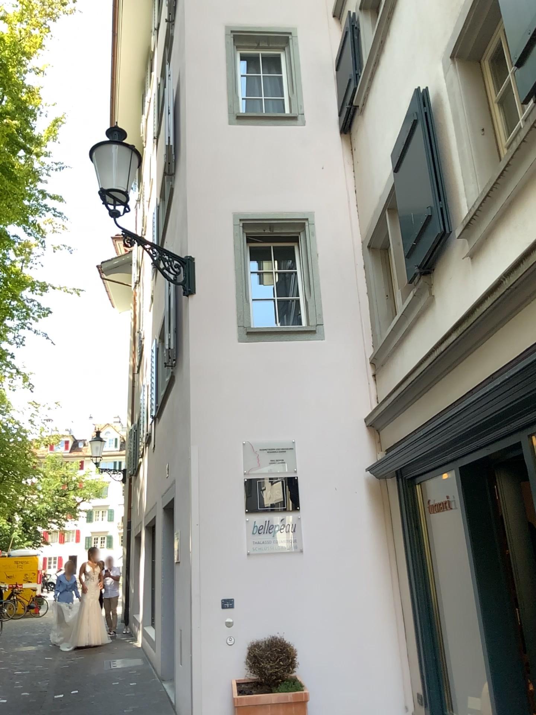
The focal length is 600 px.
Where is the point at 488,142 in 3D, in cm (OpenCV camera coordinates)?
(129, -125, 351)

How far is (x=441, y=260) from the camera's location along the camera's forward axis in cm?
402

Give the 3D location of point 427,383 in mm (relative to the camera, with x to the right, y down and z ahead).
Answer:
(1110, 190, 4184)

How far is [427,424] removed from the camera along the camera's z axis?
3805 mm

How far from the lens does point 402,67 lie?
15.5 feet

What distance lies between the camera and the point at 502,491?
3.95m

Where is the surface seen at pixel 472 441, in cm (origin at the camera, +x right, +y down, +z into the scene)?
(122, 51, 357)

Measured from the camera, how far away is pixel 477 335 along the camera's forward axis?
3.44 m

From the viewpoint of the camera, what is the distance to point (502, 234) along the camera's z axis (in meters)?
3.05

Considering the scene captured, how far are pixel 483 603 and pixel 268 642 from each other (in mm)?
1698

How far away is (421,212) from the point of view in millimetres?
4164

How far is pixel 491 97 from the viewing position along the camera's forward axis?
3479 millimetres

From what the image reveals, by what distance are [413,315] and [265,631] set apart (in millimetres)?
2845

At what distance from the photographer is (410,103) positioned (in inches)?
165
